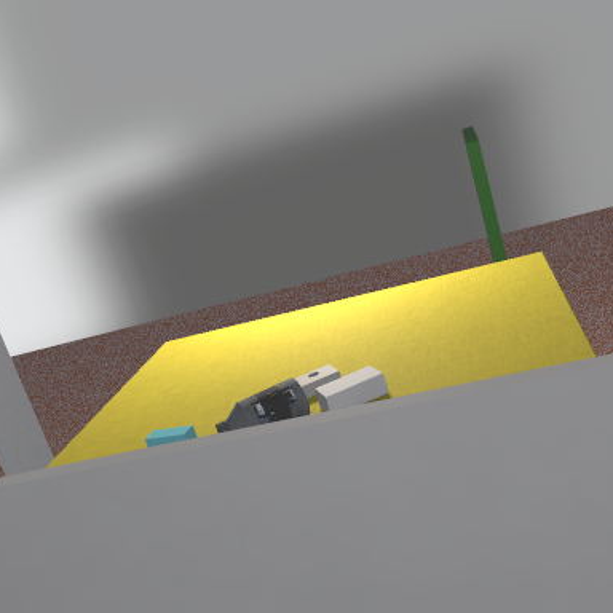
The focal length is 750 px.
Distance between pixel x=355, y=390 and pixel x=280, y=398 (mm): 108 mm
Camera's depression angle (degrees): 15°
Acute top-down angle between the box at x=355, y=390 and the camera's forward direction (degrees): 75°
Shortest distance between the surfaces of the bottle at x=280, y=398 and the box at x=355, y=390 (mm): 23 mm
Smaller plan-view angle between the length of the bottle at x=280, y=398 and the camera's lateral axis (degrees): 25°
